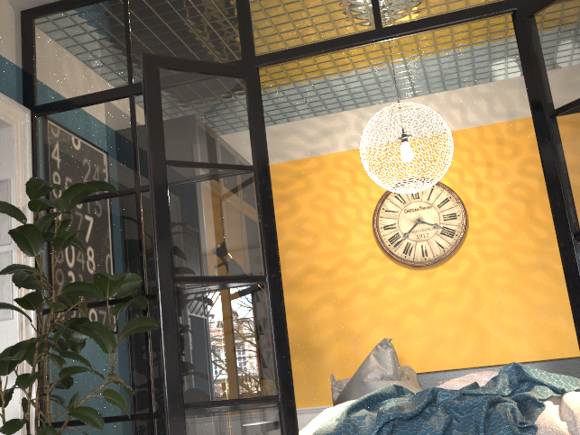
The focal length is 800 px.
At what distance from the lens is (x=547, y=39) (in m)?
3.68

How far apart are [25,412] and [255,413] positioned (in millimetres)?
1005

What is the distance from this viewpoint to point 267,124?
22.5 feet

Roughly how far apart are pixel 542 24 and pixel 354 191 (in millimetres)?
3044

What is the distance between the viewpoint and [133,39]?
170 inches

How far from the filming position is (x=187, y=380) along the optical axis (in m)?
3.47

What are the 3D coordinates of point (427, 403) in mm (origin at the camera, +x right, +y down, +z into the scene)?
(696, 954, 4176)

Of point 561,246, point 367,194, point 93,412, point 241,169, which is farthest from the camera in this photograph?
point 367,194

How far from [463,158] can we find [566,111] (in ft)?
9.42

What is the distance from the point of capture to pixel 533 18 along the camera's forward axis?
375cm

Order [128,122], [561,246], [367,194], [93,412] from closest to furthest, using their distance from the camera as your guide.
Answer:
[93,412]
[561,246]
[128,122]
[367,194]

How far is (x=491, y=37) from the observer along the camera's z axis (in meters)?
5.67

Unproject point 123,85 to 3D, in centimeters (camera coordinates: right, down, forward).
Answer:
(-91, -72, 429)

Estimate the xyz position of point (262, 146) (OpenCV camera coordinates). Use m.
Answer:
(-0.14, -0.36, 3.99)

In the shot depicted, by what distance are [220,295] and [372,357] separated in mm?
2071

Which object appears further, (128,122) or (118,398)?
(128,122)

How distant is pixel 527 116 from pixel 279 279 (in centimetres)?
337

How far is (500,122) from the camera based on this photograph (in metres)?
6.44

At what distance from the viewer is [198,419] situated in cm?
346

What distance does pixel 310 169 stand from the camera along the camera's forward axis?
6.74 m

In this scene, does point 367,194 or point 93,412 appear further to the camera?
point 367,194

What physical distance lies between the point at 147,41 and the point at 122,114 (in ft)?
1.41

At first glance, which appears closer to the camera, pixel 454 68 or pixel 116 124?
pixel 116 124
